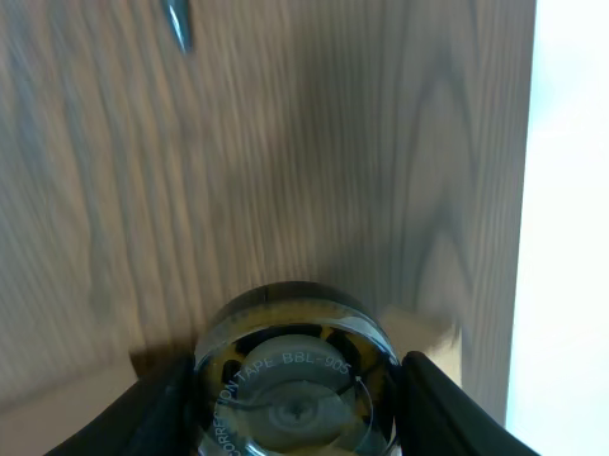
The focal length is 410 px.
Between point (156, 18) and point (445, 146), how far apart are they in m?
0.209

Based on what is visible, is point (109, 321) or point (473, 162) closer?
point (109, 321)

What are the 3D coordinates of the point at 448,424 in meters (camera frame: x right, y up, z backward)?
(0.021, -0.029, -0.060)

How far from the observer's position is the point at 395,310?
1.079 ft

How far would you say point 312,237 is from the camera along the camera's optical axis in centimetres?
26.6

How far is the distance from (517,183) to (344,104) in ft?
0.644

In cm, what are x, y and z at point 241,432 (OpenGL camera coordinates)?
(-1.2, -3.9, -7.7)

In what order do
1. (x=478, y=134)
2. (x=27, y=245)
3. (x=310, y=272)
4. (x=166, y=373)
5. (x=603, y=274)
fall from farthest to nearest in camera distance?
(x=603, y=274) → (x=478, y=134) → (x=310, y=272) → (x=27, y=245) → (x=166, y=373)

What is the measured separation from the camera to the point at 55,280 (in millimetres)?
196

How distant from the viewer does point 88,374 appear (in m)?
0.219

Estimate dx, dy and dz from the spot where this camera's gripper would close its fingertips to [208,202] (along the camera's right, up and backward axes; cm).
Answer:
(-4.9, 4.8, -12.9)

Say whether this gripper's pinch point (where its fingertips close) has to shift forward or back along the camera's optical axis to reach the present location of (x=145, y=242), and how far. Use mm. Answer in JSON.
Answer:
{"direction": "forward", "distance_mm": 118}

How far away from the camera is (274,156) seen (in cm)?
23.5

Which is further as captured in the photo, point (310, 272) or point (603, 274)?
point (603, 274)

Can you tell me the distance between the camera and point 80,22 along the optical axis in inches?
6.72

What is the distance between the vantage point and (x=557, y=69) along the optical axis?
0.318m

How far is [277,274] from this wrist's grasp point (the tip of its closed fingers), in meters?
0.166

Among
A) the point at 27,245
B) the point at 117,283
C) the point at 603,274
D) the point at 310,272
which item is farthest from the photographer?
the point at 603,274

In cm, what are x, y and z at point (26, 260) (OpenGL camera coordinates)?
(-13.0, -1.5, -18.7)

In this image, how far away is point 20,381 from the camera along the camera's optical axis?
0.202m

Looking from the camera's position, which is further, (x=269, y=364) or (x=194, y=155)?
(x=194, y=155)

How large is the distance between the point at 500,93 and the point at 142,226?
0.272m

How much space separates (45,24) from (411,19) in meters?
0.199

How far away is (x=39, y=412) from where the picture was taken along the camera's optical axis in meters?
0.212

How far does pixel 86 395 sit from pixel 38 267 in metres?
0.080

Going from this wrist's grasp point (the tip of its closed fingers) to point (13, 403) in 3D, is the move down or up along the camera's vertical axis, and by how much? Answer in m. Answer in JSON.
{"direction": "down", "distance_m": 0.056}
